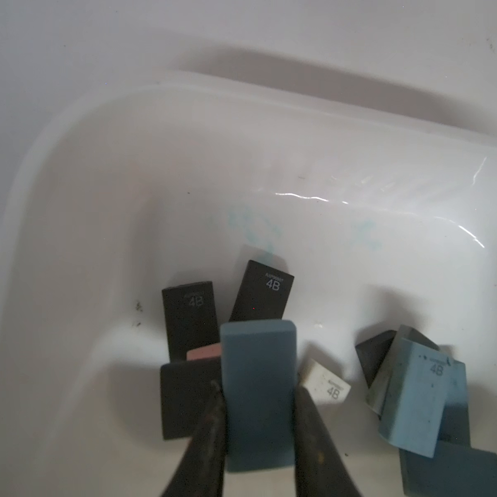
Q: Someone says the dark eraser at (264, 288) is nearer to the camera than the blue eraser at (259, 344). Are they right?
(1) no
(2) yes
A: 1
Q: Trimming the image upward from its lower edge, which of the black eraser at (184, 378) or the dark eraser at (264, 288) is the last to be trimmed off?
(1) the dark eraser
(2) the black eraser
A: 1
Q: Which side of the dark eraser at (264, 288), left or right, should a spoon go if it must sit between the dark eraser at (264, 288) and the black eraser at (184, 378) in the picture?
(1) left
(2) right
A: 1
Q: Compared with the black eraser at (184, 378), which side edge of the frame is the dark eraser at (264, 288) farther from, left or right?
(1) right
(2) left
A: 2
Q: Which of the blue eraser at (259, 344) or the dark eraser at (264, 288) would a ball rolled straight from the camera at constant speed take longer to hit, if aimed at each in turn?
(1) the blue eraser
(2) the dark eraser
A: 2
